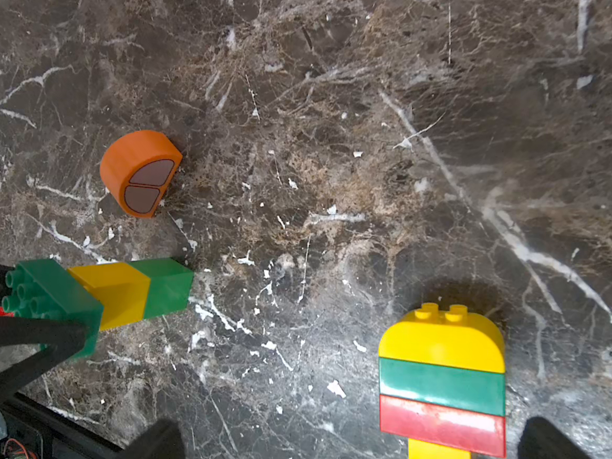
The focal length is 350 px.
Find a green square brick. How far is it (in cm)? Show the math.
Location: (168, 276)
Opposite edges: (159, 259), (171, 312)
Span in pixels = √((171 − 159)² + (312 − 259)²) = 54 px
Physical span ≈ 4.1 cm
Depth = focal length × physical span / span in pixels = 350 × 4.1 / 54 = 26.6 cm
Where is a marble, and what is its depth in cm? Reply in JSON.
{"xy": [536, 123], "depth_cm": 18.7}
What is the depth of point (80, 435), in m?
0.362
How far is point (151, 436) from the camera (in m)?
0.085
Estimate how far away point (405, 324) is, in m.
0.186
